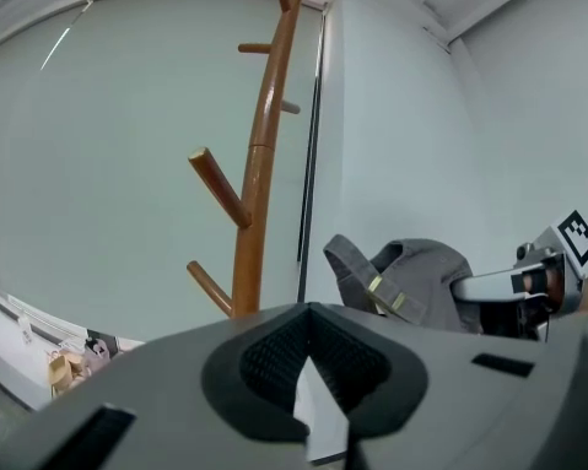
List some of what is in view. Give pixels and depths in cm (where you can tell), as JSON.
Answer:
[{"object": "coat rack", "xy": [260, 185], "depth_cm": 18.8}, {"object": "cap", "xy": [420, 282]}]

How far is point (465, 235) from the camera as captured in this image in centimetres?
72.9

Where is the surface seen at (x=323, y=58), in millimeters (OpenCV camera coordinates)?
(144, -916, 706)

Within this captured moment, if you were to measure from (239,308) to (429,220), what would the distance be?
756mm

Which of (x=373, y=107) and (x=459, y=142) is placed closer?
(x=373, y=107)

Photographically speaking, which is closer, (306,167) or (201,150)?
(201,150)

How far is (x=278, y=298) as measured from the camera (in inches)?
28.74

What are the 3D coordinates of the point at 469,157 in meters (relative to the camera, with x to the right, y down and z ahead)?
(1.021, -0.427, 0.756)

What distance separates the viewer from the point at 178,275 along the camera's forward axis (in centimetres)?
62.2

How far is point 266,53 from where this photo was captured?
0.221 m

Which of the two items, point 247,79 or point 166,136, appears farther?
point 247,79

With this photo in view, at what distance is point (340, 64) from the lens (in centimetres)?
53.9

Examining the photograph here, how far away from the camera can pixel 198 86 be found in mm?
594

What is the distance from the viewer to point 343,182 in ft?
1.713

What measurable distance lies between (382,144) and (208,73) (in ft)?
2.637

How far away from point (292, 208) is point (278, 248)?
6.73 inches

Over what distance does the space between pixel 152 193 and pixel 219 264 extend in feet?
1.186

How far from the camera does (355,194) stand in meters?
0.535
